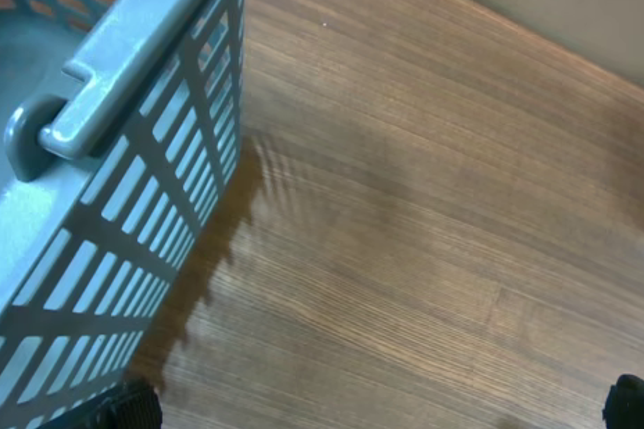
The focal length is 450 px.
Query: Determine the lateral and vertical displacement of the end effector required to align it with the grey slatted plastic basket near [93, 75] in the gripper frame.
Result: 77 mm left, 60 mm up
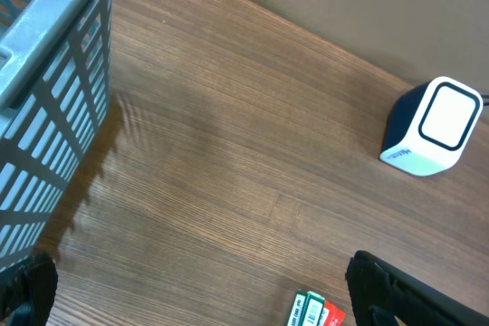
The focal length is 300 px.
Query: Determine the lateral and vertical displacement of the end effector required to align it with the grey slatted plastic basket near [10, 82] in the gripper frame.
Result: 76 mm left, 50 mm up
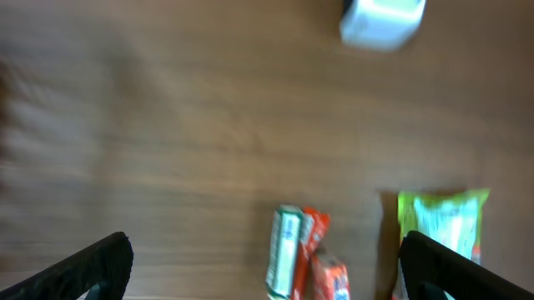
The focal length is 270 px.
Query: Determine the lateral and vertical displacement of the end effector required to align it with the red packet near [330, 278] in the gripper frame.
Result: 69 mm right, 176 mm down
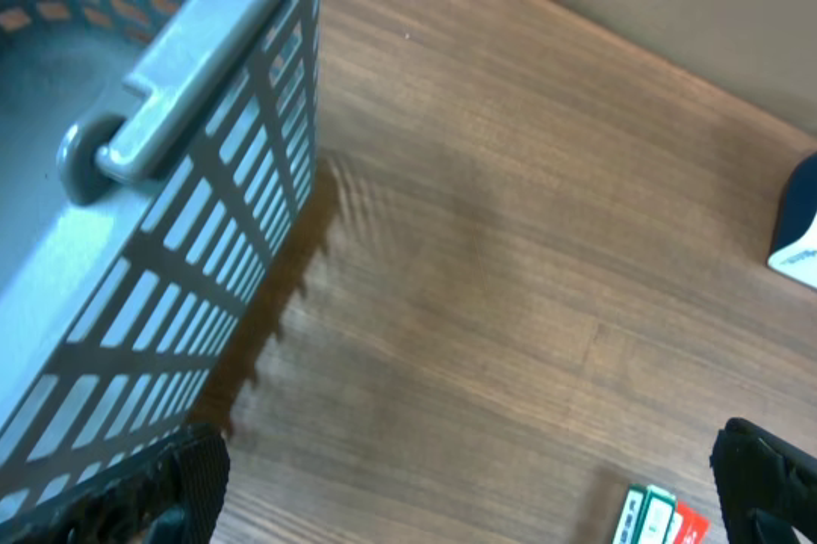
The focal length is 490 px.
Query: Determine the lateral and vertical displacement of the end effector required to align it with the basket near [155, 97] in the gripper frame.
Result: 70 mm left, 60 mm up
